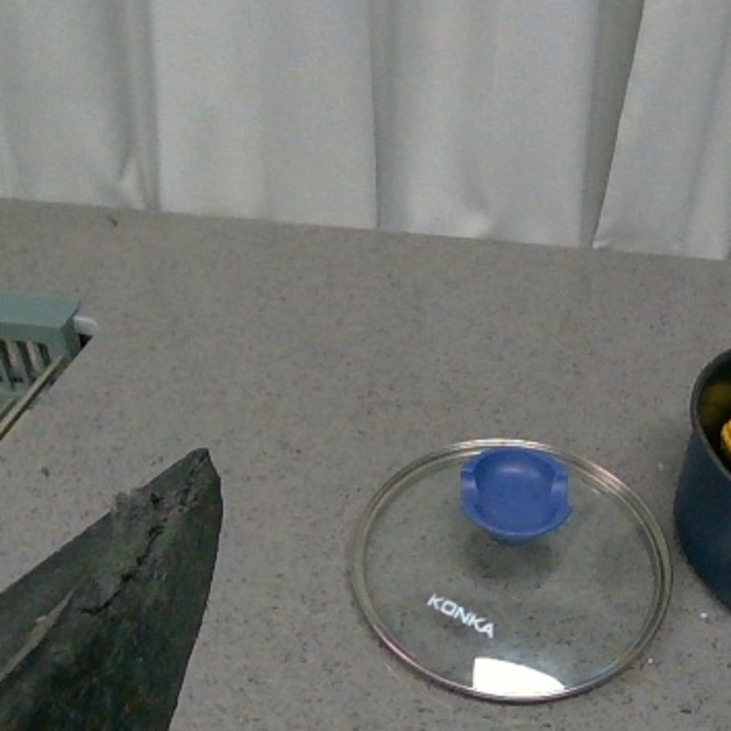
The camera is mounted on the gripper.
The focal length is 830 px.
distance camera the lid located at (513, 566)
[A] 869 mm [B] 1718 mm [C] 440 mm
C

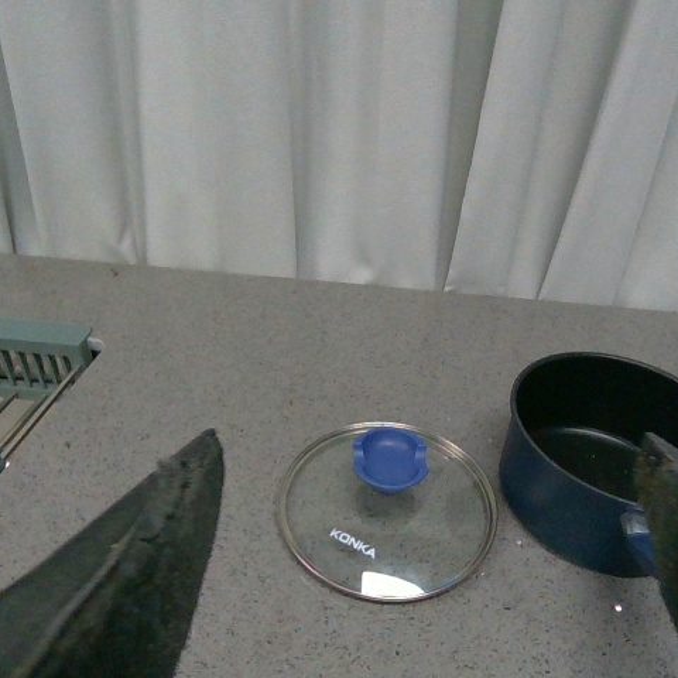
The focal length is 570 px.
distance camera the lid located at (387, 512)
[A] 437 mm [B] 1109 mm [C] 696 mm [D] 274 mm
A

